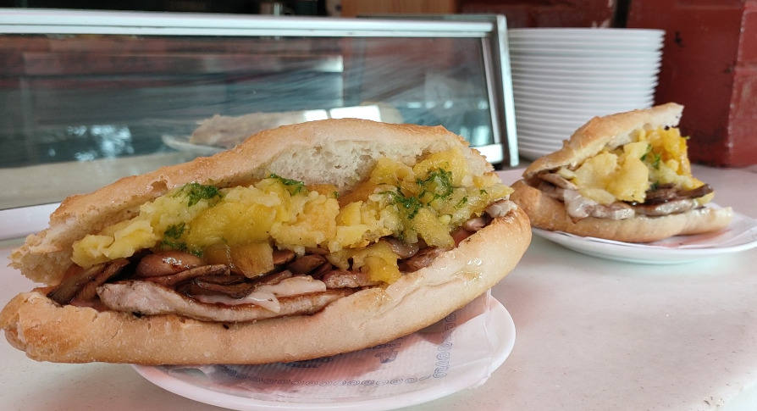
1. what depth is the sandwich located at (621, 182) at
around 24.9 inches
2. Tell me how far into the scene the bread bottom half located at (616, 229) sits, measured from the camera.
around 24.4 inches
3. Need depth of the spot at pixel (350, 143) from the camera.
around 19.5 inches
